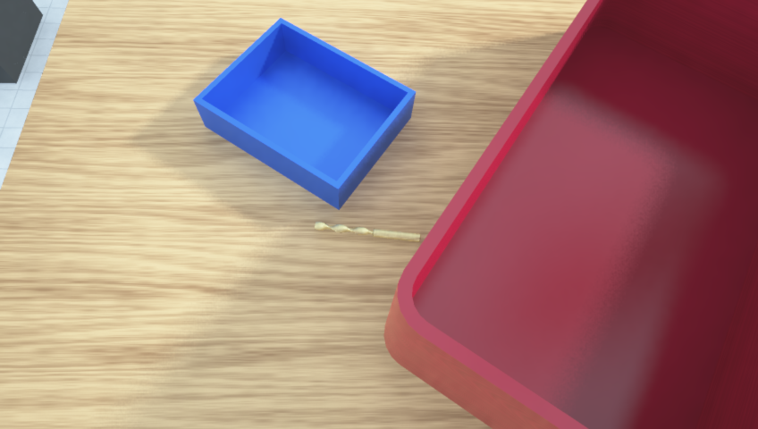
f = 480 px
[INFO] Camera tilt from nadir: 25°
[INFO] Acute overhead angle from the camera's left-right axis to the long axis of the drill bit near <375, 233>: 6°
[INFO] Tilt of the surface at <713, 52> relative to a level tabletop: 90°
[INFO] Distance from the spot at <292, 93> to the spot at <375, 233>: 14 cm
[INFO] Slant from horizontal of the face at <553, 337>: 0°
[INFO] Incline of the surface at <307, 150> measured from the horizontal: 0°
